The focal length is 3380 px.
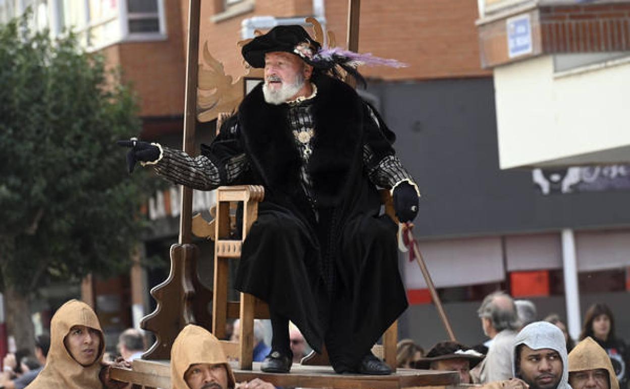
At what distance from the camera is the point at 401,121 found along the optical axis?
40615 mm

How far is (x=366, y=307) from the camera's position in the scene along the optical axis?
569 inches

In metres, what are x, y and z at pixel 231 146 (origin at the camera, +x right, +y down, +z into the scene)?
(-0.38, -0.22, 15.23)

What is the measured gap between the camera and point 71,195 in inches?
1631

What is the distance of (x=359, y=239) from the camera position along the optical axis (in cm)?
1438

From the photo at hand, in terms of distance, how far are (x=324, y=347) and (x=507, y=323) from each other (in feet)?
18.0

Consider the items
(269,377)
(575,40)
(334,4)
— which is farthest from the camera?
(334,4)

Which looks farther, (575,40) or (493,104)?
(493,104)

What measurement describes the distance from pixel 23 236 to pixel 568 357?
86.2ft

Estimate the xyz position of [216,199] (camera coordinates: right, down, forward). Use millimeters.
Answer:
(-445, 22, 15315)

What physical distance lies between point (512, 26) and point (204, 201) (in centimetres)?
1593

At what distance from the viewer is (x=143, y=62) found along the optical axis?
46526 mm

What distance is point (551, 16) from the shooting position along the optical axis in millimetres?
28387

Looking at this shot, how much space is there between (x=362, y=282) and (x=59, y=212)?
90.4ft

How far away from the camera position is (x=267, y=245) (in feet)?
46.8

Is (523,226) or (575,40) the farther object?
(523,226)

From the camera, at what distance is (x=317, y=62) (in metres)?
14.9

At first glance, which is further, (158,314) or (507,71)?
(507,71)

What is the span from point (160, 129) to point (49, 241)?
6112mm

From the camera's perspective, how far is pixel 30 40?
42857mm

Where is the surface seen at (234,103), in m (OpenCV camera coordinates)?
(-0.40, -0.45, 16.87)

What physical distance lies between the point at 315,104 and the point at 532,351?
1.48 m

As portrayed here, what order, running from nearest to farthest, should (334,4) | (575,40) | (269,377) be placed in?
(269,377) → (575,40) → (334,4)
